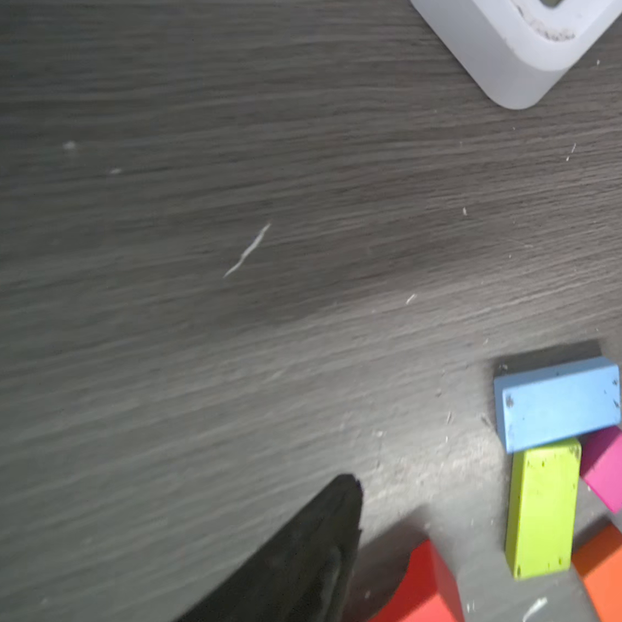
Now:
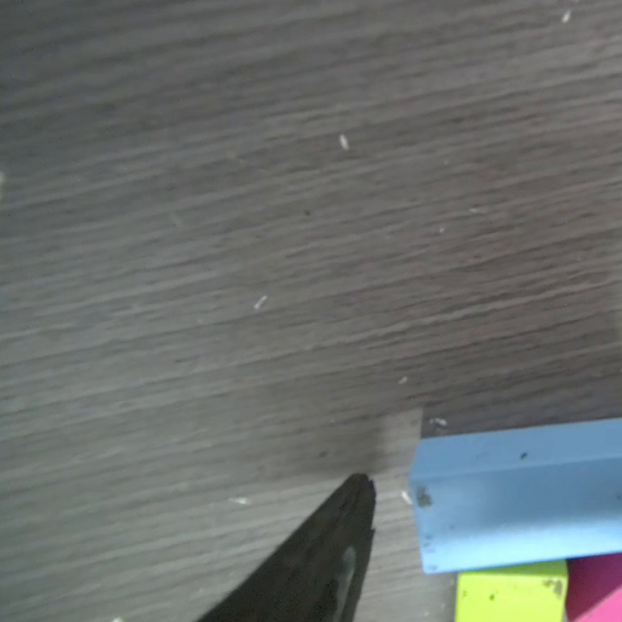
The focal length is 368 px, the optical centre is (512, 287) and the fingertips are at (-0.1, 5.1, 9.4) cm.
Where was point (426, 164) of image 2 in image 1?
[504, 223]
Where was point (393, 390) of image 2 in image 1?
[480, 349]
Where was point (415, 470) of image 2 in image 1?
[501, 388]
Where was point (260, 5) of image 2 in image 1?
[429, 146]
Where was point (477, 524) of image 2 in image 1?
[536, 416]
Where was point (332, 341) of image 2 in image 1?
[448, 320]
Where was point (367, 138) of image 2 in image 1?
[476, 210]
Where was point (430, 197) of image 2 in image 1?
[505, 239]
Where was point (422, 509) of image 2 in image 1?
[508, 408]
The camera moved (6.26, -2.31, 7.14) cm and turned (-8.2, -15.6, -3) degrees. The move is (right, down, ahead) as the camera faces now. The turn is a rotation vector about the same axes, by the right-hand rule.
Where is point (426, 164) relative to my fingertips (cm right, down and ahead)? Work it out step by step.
In image 1: (504, 223)
Lens distortion: small
With the camera's turn undone = (504, 223) rotated by (8.2, 15.6, 3) degrees = (613, 166)
Parallax in x = 613 − 426 = 187 px
Pixels from centre = 613 − 512 = 101 px
Depth = (focal length × move right − pixels from centre × move ahead) / parallax = (368 × 6.26 − 101 × 7.14) / 187 = (2303.68 − 721.14) / 187 = 1582.54 / 187 = 8.5 cm
Right of the camera ≈ -2.0 cm
Down from the camera ≈ -2.6 cm
Offset = (right, down, depth) − fingertips = (-2.0, -2.6, 8.5) − (-0.1, 5.1, 9.4) = (-1.9, -7.7, -0.9) cm
Between the fingers? no
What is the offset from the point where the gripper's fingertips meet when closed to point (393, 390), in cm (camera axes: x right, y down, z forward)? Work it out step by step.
In image 1: (480, 349)
Lens distortion: small
With the camera's turn undone = (480, 349) rotated by (8.2, 15.6, 3) degrees = (579, 297)
Parallax in x = 579 − 393 = 186 px
Pixels from centre = 579 − 512 = 67 px
Depth = (focal length × move right − pixels from centre × move ahead) / parallax = (368 × 6.26 − 67 × 7.14) / 186 = (2303.68 − 478.38) / 186 = 1825.3 / 186 = 9.8 cm
Right of the camera = (x − centre x) × depth / focal length = (393 − 512) × 9.8 / 368 = -3.2 cm
Down from the camera = (y − centre y) × depth / focal length = (390 − 287) × 9.8 / 368 = 2.7 cm
Offset = (right, down, depth) − fingertips = (-3.2, 2.7, 9.8) − (-0.1, 5.1, 9.4) = (-3.1, -2.4, 0.4) cm
Between the fingers? no
